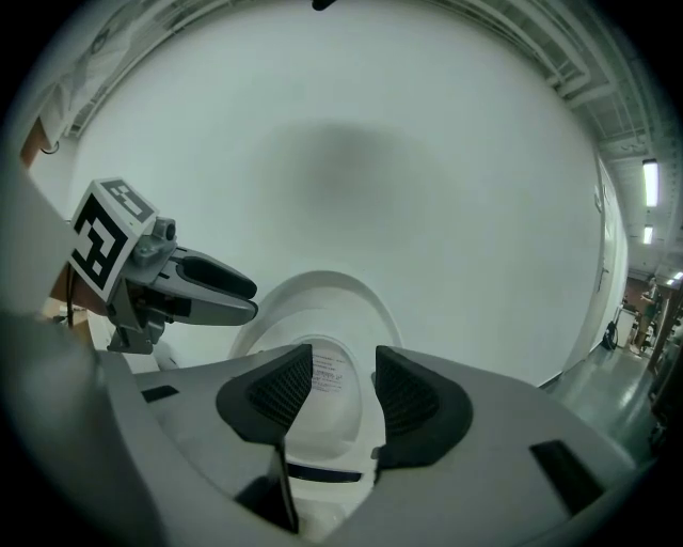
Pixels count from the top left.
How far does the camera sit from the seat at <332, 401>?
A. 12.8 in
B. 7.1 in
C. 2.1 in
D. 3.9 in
A. 12.8 in
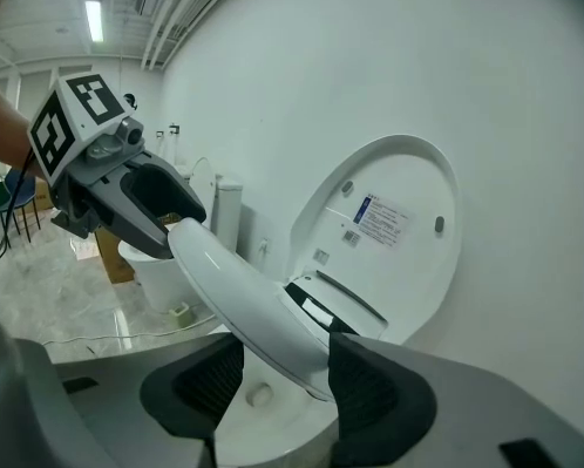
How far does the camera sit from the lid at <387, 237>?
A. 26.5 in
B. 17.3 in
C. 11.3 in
B. 17.3 in
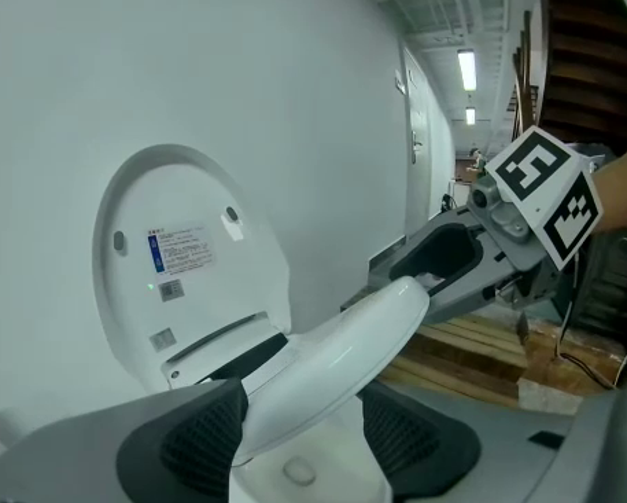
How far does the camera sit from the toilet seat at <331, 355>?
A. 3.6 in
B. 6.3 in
A. 3.6 in
